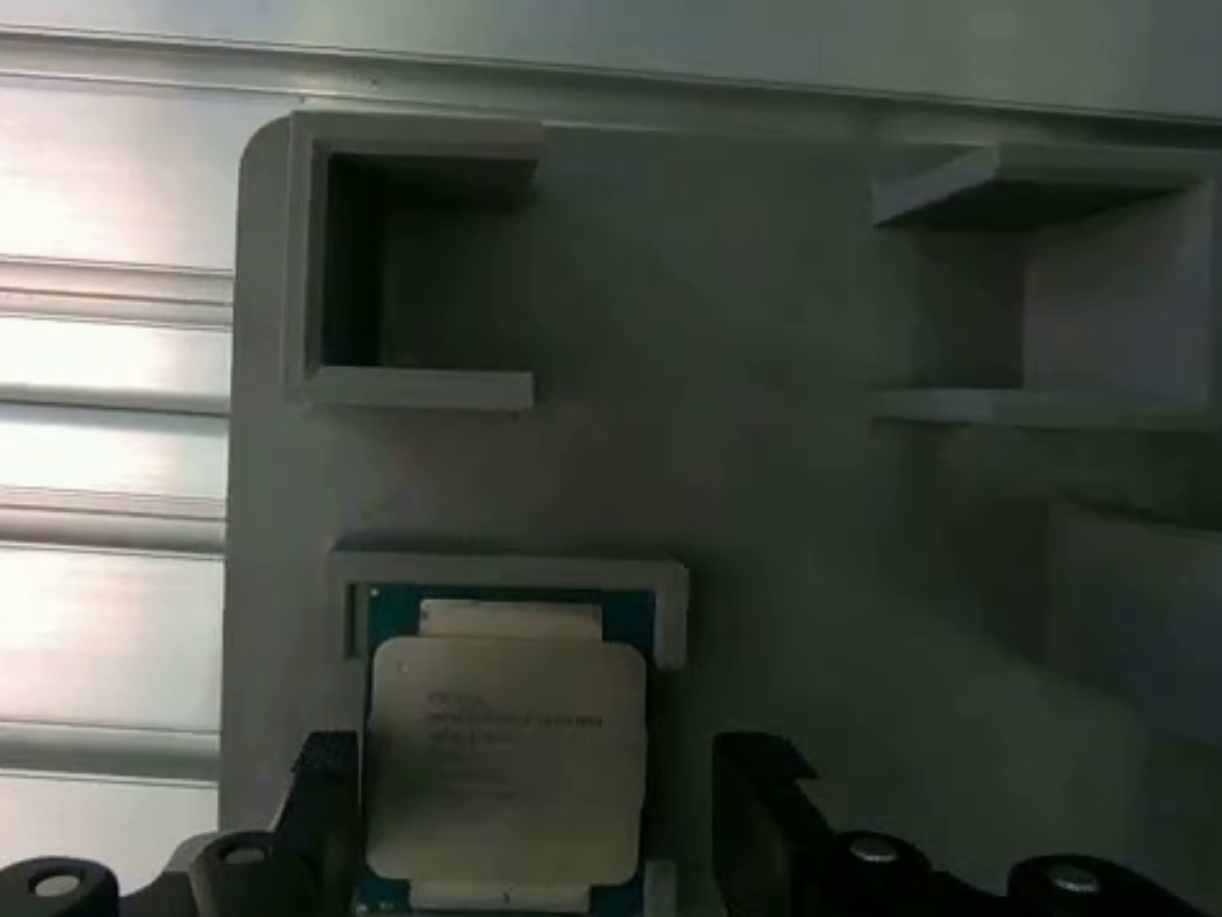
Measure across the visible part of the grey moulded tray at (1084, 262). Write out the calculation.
Real size ≈ 3.7 cm
Edge pixels: (1050, 147), (1050, 426)
Size in the image = 426 − 147 = 279 px
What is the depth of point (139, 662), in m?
0.175
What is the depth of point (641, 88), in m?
0.178
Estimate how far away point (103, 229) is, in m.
0.175
